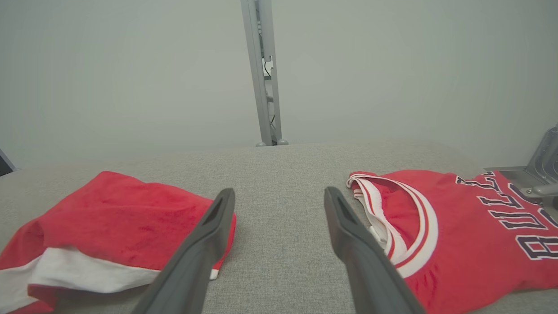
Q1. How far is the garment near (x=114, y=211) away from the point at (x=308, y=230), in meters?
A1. 0.194

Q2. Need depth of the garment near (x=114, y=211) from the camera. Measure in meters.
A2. 0.195

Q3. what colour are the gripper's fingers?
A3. dark grey

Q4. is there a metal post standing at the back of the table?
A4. yes, there's a metal post at the back.

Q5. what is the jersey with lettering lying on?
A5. a grey table surface

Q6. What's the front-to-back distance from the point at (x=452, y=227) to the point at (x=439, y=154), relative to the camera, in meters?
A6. 0.193

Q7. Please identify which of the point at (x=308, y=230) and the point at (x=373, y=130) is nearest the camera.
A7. point at (x=308, y=230)

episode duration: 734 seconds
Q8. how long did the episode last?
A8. 734 seconds

